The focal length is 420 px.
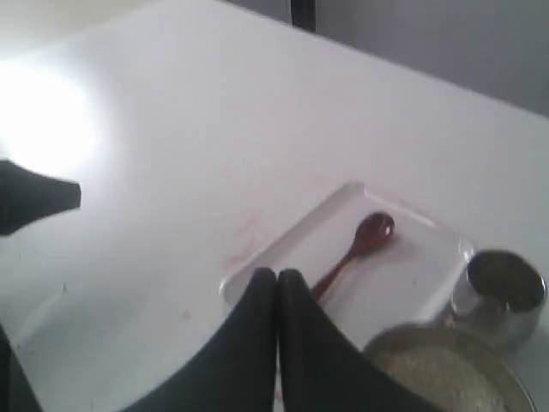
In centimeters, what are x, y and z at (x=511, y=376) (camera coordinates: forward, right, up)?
(34.1, 19.1, -15.3)

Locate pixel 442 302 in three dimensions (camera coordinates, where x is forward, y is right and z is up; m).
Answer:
(0.451, 0.179, -0.124)

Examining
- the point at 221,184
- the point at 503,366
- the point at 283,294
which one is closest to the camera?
the point at 283,294

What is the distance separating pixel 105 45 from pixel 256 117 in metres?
0.478

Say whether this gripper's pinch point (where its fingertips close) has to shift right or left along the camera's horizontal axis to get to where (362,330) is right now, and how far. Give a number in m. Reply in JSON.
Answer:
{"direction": "right", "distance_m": 0.091}

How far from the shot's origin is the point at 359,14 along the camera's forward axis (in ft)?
4.043

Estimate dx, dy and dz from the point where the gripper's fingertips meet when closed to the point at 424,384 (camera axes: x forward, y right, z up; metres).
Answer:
(0.244, 0.129, -0.138)

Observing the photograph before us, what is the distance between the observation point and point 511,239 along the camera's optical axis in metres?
0.523

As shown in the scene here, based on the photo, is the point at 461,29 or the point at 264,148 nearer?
the point at 264,148

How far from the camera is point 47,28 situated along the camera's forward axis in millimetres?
1036

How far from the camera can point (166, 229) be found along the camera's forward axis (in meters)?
0.567

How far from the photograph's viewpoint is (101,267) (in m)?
0.529

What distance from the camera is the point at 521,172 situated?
1.983ft

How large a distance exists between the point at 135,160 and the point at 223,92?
225 millimetres

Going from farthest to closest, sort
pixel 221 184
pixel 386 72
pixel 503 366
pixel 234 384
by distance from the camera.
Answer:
pixel 386 72 → pixel 221 184 → pixel 503 366 → pixel 234 384

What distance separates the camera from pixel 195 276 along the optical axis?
510mm

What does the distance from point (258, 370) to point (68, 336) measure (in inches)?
18.55

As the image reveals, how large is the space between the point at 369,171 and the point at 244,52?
43.9 cm

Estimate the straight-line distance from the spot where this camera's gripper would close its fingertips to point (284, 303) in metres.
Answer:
0.026

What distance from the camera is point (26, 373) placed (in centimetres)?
43.6

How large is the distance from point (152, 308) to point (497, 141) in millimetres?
552

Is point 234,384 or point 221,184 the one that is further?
point 221,184

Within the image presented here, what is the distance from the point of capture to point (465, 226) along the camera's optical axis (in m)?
0.540

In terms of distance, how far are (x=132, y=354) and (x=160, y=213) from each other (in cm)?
20.0

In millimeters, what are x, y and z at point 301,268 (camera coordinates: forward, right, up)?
(500, 33, -98)

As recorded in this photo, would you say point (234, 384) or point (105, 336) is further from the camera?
point (105, 336)

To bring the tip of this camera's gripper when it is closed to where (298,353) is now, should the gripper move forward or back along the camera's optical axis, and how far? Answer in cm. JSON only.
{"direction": "back", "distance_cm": 4.4}
